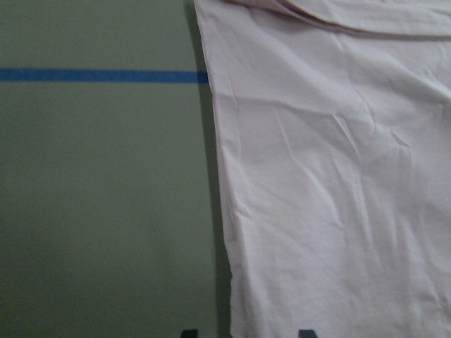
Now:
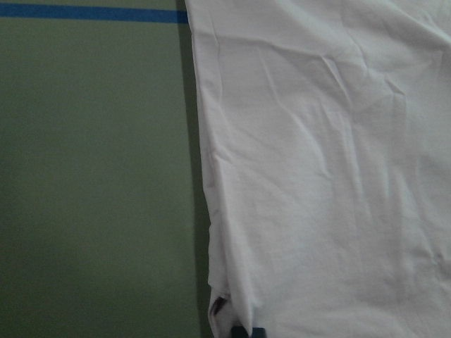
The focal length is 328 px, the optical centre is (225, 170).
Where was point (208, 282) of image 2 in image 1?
[231, 332]
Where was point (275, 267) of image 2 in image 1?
[292, 317]
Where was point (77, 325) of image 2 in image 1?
out of view
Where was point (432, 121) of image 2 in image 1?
[435, 171]
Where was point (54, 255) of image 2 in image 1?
[85, 307]
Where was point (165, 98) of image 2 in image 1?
[188, 153]
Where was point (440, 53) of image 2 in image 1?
[441, 106]
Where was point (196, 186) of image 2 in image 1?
[216, 238]
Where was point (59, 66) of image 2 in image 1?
[90, 124]
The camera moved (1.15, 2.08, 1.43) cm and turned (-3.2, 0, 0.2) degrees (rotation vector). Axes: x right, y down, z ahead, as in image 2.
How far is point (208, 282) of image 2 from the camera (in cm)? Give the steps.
Match in image 1: (231, 332)
Lens distortion: small
With the camera's turn undone = (231, 332) rotated by (3.2, 0, -0.2) degrees = (231, 310)
Parallax in y = 310 − 282 = 28 px
Pixels from centre = 310 − 170 = 140 px
Depth = (focal length × move down − pixels from centre × move ahead) ÷ parallax = (328 × 2.08 − 140 × 1.43) ÷ 28 = (682.24 − 200.2) ÷ 28 = 482.04 ÷ 28 = 17.2 cm
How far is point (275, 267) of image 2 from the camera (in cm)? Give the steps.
Match in image 1: (292, 317)
Lens distortion: small
With the camera's turn undone = (292, 317) rotated by (3.2, 0, -0.2) degrees = (291, 295)
Parallax in y = 295 − 267 = 28 px
Pixels from centre = 295 − 170 = 125 px
Depth = (focal length × move down − pixels from centre × move ahead) ÷ parallax = (328 × 2.08 − 125 × 1.43) ÷ 28 = (682.24 − 178.75) ÷ 28 = 503.49 ÷ 28 = 18.0 cm
